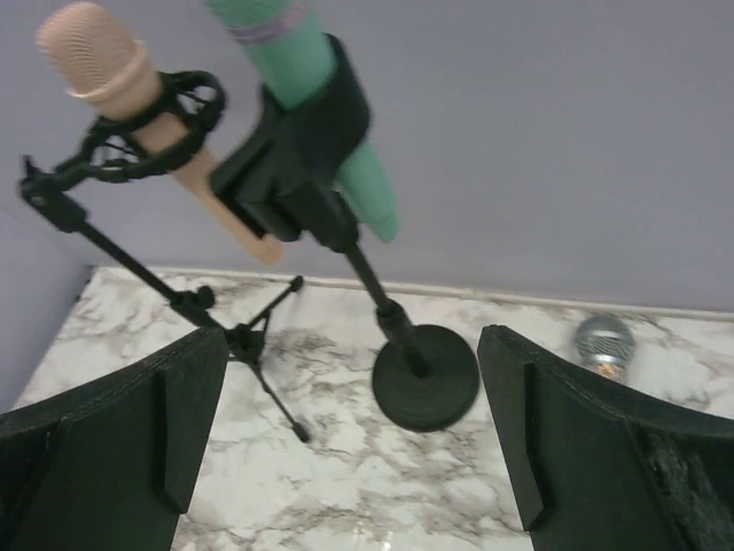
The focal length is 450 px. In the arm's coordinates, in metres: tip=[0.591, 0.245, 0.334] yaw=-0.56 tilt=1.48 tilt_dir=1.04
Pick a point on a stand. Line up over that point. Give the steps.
Stand: at (276, 180)
Where the gripper would land: (463, 492)
Offset right in the picture ≈ -0.029 m
Offset up in the picture ≈ 0.071 m
Picture right, in the arm's axes = (cos(yaw), sin(yaw)) = (cos(-0.56), sin(-0.56)) = (0.847, -0.531)
Picture up, in the arm's axes = (-sin(yaw), cos(yaw)) = (0.531, 0.847)
Move = offset right × picture right + offset up × picture up = -0.029 × (0.847, -0.531) + 0.071 × (0.531, 0.847) = (0.013, 0.076) m
Target = tip + move = (0.591, 0.245) + (0.013, 0.076) = (0.604, 0.321) m
Distance to move = √(0.013² + 0.076²) = 0.077 m
Lined up before moving (within 0.02 m)? 0.077 ≥ 0.02, so no
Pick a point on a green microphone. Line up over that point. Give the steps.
Green microphone: at (281, 35)
Where the gripper would land: (463, 492)
Offset right in the picture ≈ -0.015 m
Offset up in the picture ≈ 0.114 m
Picture right, in the arm's axes = (cos(yaw), sin(yaw)) = (cos(-0.56), sin(-0.56)) = (0.847, -0.531)
Picture up, in the arm's axes = (-sin(yaw), cos(yaw)) = (0.531, 0.847)
Move = offset right × picture right + offset up × picture up = -0.015 × (0.847, -0.531) + 0.114 × (0.531, 0.847) = (0.048, 0.105) m
Target = tip + move = (0.591, 0.245) + (0.048, 0.105) = (0.639, 0.350) m
Distance to move = √(0.048² + 0.105²) = 0.115 m
Lined up before moving (within 0.02 m)? 0.115 ≥ 0.02, so no
